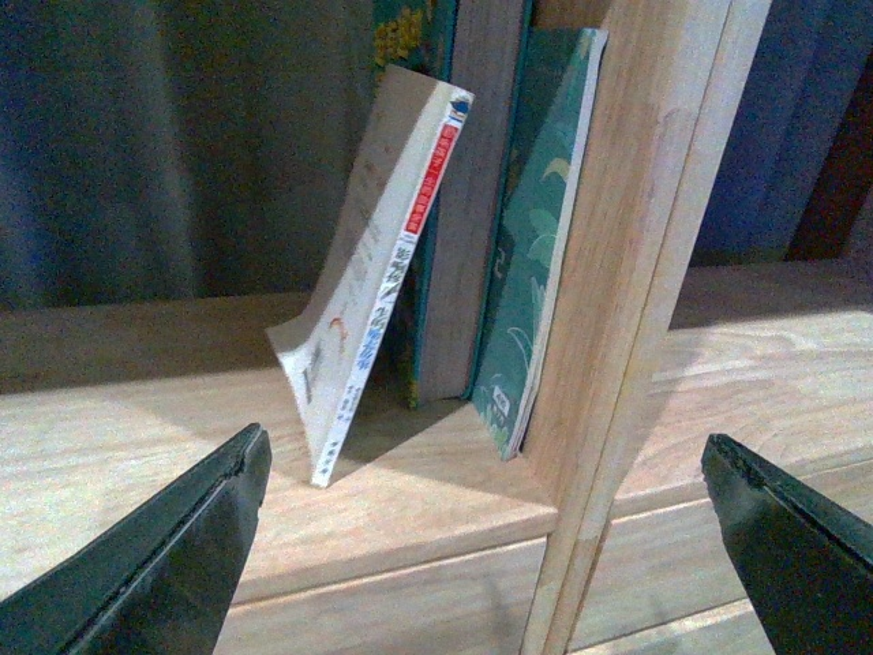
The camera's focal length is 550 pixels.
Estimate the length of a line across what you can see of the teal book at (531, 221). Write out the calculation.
True size: about 21.9 cm
Edge pixels: (491, 433), (568, 30)
Size in pixels = sqrt((568 - 491)^2 + (433 - 30)^2) = 410 px
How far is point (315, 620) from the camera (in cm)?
26.4
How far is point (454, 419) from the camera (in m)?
0.350
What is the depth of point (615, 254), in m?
0.224
